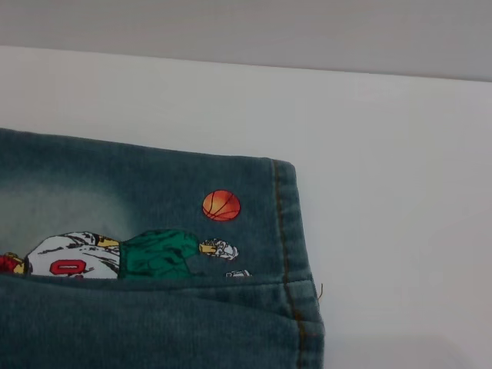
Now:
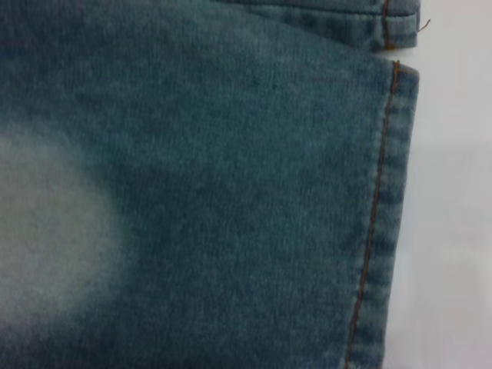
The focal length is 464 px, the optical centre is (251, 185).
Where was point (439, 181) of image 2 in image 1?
out of view
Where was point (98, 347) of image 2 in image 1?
out of view
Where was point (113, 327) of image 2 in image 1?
out of view
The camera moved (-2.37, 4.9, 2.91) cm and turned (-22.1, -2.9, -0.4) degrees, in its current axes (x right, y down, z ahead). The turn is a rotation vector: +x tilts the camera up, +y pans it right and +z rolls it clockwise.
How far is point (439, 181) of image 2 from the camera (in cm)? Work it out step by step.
Match in image 1: out of view, so can't triangulate
Depth by eye ≈ 18.4 cm
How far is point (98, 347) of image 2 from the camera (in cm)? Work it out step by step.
Match in image 1: out of view, so can't triangulate
Depth by eye ≈ 16.7 cm
